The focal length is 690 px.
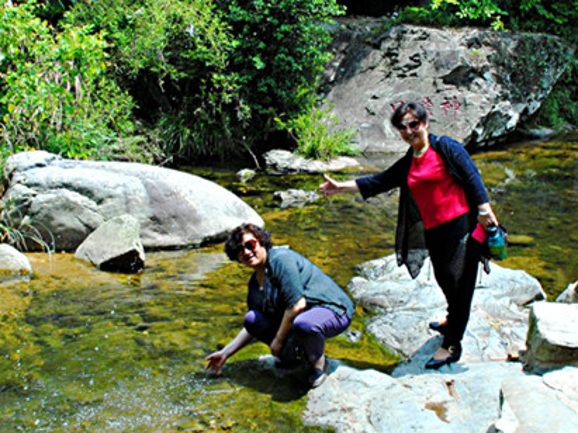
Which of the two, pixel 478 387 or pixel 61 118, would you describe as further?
pixel 61 118

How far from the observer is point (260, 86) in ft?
35.7

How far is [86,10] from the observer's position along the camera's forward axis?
401 inches

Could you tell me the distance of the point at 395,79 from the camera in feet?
39.0

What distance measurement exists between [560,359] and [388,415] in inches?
39.1

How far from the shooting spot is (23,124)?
8115mm

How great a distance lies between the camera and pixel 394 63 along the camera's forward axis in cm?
1204

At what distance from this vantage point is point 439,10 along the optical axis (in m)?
12.9

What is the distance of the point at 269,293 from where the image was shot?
430cm

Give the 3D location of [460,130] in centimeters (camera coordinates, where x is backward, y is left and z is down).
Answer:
(-1113, -281, -142)

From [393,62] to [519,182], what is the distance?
3692 millimetres

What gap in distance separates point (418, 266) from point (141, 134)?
7.04 metres

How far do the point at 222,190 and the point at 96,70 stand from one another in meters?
2.26

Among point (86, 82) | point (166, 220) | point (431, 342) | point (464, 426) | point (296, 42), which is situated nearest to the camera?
point (464, 426)

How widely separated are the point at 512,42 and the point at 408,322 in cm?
864

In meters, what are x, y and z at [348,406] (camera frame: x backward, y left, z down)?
(-3.95, -0.34, 1.09)

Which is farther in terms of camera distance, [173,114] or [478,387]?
[173,114]

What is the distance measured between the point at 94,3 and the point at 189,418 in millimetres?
7868

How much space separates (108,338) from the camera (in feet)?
16.5

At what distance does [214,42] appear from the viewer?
10341 millimetres

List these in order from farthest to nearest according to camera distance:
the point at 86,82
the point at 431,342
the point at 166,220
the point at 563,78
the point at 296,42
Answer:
the point at 563,78 > the point at 296,42 > the point at 86,82 > the point at 166,220 > the point at 431,342

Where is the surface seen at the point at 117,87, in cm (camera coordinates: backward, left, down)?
(-1014, 248, -187)

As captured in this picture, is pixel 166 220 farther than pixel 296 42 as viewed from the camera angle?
No
